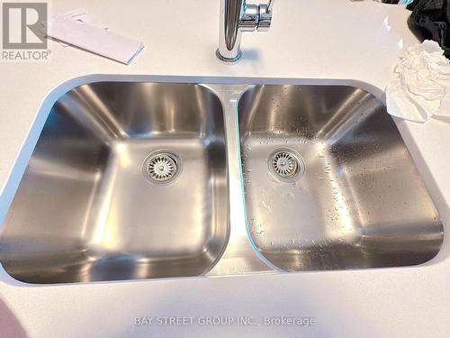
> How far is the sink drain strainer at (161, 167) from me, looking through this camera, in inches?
approximately 34.9in
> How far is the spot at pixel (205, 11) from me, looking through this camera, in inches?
approximately 34.6in
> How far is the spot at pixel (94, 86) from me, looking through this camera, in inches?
approximately 30.1in
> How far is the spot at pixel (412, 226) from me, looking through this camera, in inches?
approximately 27.1in
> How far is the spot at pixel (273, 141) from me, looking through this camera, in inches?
approximately 36.5in
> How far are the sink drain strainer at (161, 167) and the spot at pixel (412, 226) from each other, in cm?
approximately 64.7cm
